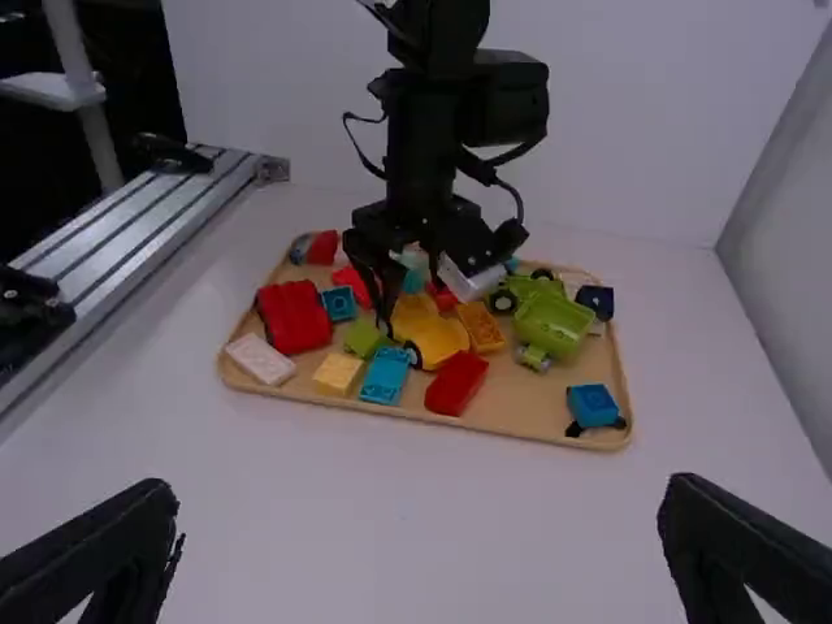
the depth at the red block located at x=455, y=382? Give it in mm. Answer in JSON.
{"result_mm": 447}
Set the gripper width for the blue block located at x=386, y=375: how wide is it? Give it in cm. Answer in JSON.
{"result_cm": 3.6}
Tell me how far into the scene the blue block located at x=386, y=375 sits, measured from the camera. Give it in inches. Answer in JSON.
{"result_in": 17.8}
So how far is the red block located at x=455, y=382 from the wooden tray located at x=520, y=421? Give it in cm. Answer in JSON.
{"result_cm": 6.7}
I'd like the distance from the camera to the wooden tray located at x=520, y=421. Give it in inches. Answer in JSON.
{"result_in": 17.6}
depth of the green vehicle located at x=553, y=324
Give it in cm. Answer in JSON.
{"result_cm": 49.7}
